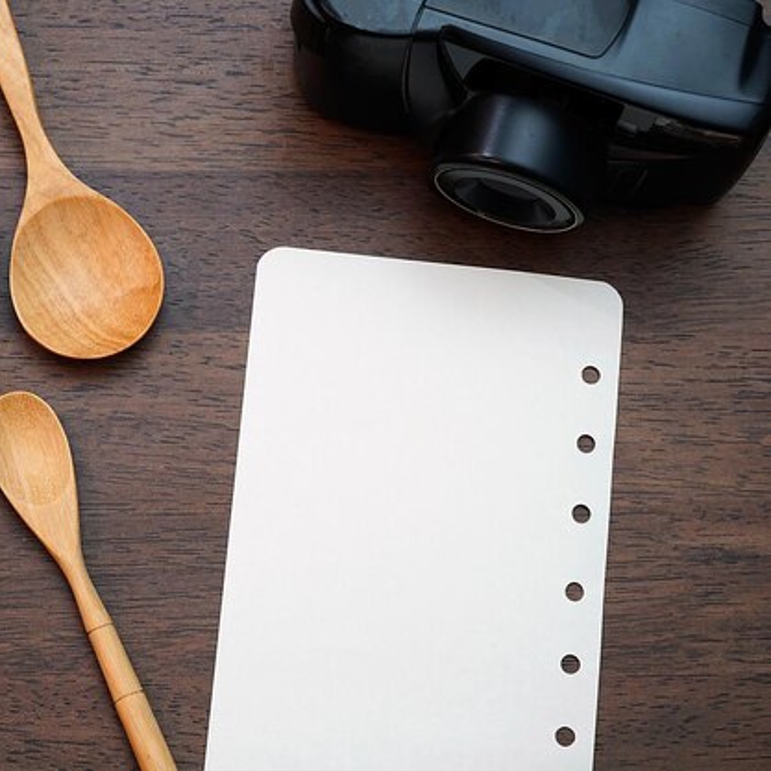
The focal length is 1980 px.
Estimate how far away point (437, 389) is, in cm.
55.9
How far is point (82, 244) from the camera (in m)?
0.564
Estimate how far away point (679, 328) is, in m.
0.562
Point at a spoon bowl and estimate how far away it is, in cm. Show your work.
Location: (85, 278)
Edge pixels: (54, 198), (113, 352)
Size in pixels = sqrt((113 - 54)**2 + (352 - 198)**2) = 165 px
Real size ~ 4.7 cm
Depth = focal length * real size / size in pixels = 1980 * 4.7 / 165 = 56.4 cm
